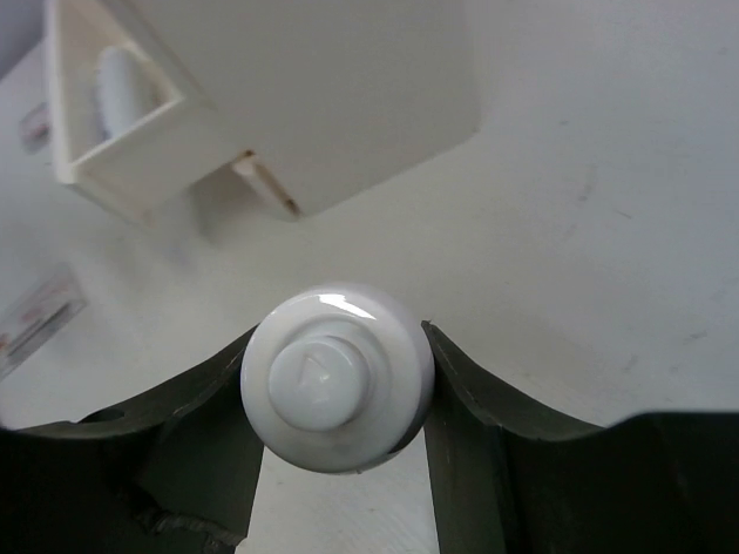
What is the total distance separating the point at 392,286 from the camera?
369 mm

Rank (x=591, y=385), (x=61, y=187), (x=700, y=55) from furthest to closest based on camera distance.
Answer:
(x=61, y=187) > (x=700, y=55) > (x=591, y=385)

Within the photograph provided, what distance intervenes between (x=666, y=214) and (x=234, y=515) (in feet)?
1.14

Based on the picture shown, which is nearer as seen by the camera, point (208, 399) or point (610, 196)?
point (208, 399)

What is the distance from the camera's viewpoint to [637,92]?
14.68 inches

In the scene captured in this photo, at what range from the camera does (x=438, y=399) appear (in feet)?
0.34

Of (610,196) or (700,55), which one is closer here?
(610,196)

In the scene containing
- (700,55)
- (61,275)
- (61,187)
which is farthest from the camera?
(61,187)

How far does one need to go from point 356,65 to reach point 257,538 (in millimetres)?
337

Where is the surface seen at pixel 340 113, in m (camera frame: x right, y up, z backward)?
(-0.021, 0.120, -0.339)

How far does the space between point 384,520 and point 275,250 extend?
240 millimetres

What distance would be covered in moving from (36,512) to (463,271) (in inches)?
13.05

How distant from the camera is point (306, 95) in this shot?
31.6cm

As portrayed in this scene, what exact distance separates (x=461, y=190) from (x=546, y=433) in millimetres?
338

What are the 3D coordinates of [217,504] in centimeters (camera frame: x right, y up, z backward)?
(-2.8, -4.2, -8.4)

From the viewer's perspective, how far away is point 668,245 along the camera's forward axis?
0.32 m

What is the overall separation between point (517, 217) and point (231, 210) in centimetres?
27.1

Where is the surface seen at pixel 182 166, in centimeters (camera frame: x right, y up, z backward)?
(-13.9, 8.3, -34.2)

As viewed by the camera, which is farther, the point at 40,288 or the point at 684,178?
the point at 40,288

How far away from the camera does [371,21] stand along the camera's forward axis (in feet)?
0.95

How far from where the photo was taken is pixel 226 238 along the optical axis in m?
0.44

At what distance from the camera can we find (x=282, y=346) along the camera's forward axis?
0.11 metres

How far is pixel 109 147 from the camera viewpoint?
30.8cm
